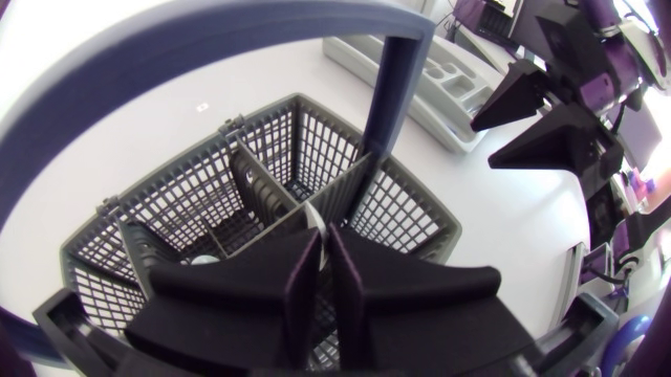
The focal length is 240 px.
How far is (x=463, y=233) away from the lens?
250 millimetres

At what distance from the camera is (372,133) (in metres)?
0.144

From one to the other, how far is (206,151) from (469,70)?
553 mm

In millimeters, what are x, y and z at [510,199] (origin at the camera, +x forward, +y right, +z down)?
(288, 288, 45)

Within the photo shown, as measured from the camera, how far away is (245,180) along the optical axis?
165 mm

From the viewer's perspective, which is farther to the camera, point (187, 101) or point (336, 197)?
point (187, 101)

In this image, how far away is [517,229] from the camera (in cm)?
25.7

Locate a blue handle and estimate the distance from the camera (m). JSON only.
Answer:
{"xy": [398, 94], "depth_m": 0.116}

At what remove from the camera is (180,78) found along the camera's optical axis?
1.197 feet

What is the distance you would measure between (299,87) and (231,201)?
0.241m

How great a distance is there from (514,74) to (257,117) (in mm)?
225

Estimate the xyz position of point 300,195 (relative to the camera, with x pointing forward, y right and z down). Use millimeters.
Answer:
(237, -25, 25)

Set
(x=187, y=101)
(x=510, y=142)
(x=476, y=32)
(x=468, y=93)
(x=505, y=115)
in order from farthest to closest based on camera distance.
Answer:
1. (x=476, y=32)
2. (x=468, y=93)
3. (x=187, y=101)
4. (x=505, y=115)
5. (x=510, y=142)

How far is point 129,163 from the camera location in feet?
0.812

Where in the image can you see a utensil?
(312, 218)

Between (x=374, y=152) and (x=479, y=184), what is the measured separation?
24.5 centimetres

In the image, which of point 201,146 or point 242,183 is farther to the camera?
point 242,183

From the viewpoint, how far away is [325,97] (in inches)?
14.21

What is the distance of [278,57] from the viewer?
42.8cm
